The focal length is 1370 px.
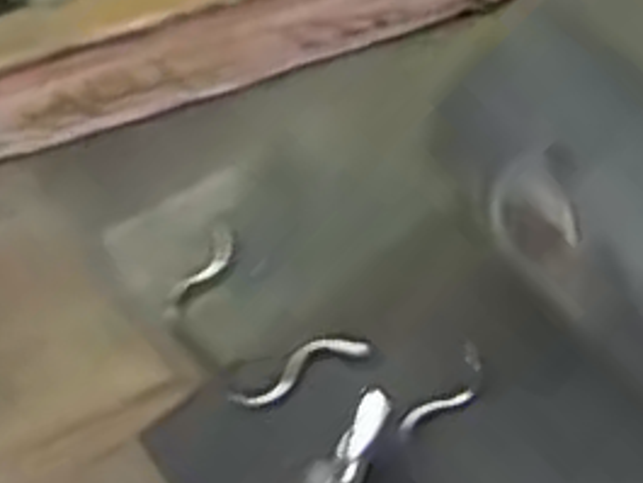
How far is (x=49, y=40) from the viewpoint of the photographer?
23.30 inches

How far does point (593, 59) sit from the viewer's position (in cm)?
40.3

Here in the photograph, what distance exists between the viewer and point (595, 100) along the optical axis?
1.309 ft

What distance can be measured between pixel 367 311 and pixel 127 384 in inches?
4.43

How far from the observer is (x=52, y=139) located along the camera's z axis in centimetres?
65.6

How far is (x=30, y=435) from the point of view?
2.065 feet

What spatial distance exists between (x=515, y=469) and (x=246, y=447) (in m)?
0.12

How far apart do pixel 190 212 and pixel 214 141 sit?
0.04m

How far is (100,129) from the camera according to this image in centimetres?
65.8

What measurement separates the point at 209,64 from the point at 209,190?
0.06m

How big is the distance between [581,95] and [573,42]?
16 mm

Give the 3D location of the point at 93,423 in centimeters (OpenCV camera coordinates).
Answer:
(-10.1, 8.2, 62.4)

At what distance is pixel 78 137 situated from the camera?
658 mm

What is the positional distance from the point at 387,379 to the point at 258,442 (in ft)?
0.20

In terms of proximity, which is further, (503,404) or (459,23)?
(459,23)

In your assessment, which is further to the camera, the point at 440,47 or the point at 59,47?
the point at 440,47

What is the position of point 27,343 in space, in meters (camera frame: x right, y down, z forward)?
(-0.133, 0.047, 0.644)

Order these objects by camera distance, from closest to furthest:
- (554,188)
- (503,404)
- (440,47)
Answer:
(554,188)
(503,404)
(440,47)

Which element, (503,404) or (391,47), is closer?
(503,404)

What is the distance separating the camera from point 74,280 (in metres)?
0.65

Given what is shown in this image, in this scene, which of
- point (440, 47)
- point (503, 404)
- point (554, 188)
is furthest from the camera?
point (440, 47)

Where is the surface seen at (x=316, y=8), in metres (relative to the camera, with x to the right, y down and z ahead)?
(-0.002, -0.103, 0.620)

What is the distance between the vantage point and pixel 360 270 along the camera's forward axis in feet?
2.05
